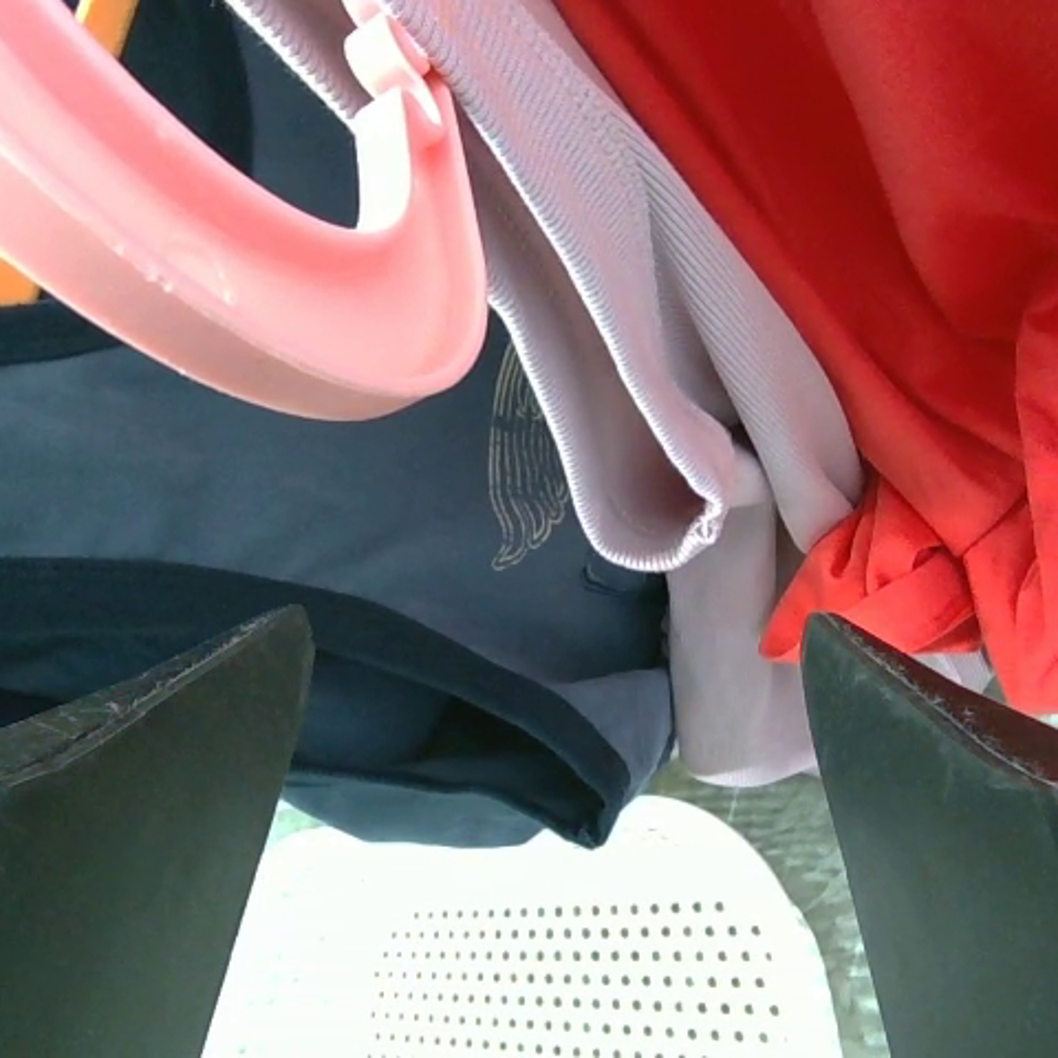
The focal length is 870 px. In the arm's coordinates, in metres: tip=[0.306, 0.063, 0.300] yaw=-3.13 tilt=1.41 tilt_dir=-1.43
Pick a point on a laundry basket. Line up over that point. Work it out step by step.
Laundry basket: at (655, 946)
Spot straight below the gripper: (1001, 835)
Offset right in the picture ~ -0.166 m
Offset up in the picture ~ -0.037 m
Picture right, in the arm's axes = (cos(yaw), sin(yaw)) = (cos(-3.13), sin(-3.13)) = (-1.000, -0.012)
Picture up, in the arm's axes = (-sin(yaw), cos(yaw)) = (0.012, -1.000)
Move = offset right * picture right + offset up * picture up = -0.166 * (-1.000, -0.012) + (-0.037) * (0.012, -1.000) = (0.166, 0.039) m
Goal = tip + move = (0.306, 0.063) + (0.166, 0.039) = (0.472, 0.102) m
Length of the move = sqrt(0.166**2 + 0.039**2) = 0.171 m
Lined up before the move (within 0.02 m)? 0.171 >= 0.02, so no
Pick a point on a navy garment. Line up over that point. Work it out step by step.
Navy garment: at (76, 512)
Spot straight below the gripper: (1001, 835)
Offset right in the picture ~ -0.106 m
Offset up in the picture ~ 0.040 m
Picture right, in the arm's axes = (cos(yaw), sin(yaw)) = (cos(-3.13), sin(-3.13)) = (-1.000, -0.012)
Picture up, in the arm's axes = (-sin(yaw), cos(yaw)) = (0.012, -1.000)
Move = offset right * picture right + offset up * picture up = -0.106 * (-1.000, -0.012) + 0.040 * (0.012, -1.000) = (0.106, -0.039) m
Goal = tip + move = (0.306, 0.063) + (0.106, -0.039) = (0.412, 0.024) m
Length of the move = sqrt(0.106**2 + (-0.039)**2) = 0.113 m
Lined up before the move (within 0.02 m)? 0.113 >= 0.02, so no
